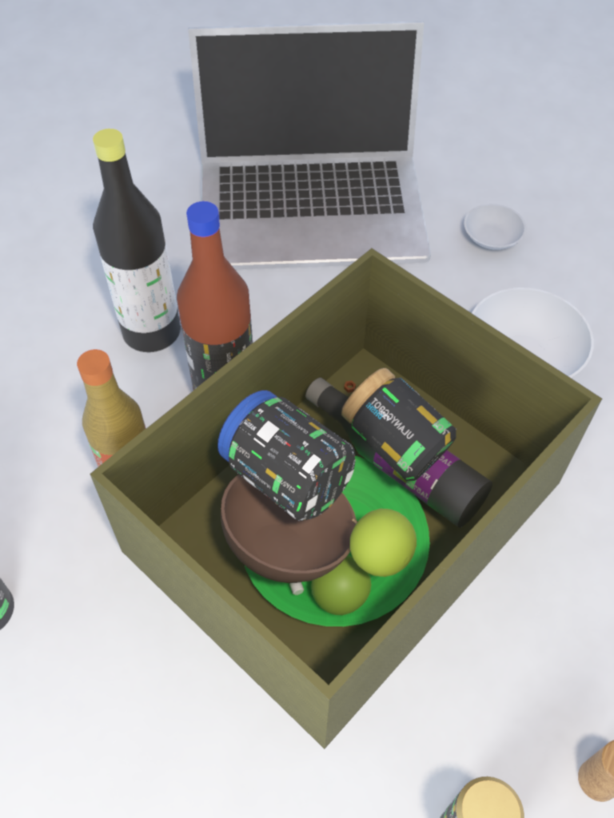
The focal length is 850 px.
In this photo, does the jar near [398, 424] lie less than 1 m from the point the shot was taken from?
yes
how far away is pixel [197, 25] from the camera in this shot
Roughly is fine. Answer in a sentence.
In camera coordinates, pixel [197, 25] has a depth of 1.49 m.
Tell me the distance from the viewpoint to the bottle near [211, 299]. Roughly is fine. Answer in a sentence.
The depth of the bottle near [211, 299] is 0.86 m.
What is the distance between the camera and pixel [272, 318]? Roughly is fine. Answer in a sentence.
The depth of pixel [272, 318] is 1.12 m.
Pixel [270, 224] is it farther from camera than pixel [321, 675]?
yes
